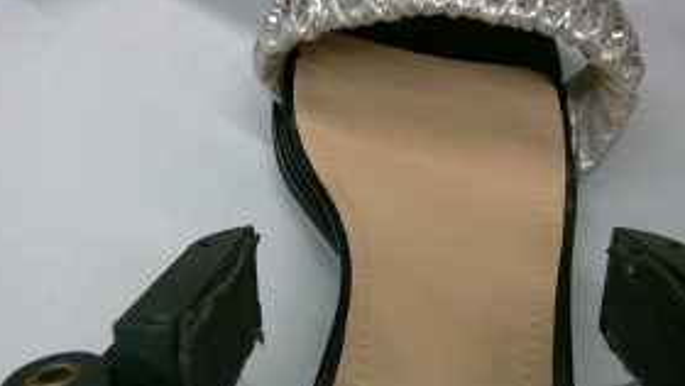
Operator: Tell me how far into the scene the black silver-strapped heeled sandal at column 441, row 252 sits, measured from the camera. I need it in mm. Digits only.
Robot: 121
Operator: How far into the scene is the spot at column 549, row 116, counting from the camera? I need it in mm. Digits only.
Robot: 142
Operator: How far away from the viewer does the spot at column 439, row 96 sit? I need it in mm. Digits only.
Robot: 149
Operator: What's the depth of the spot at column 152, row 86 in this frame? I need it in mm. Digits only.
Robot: 178
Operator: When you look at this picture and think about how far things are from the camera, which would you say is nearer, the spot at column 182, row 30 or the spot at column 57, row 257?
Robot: spot at column 57, row 257
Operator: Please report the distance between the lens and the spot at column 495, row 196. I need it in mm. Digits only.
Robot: 133
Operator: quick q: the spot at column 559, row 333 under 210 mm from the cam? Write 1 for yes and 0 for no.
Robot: 1
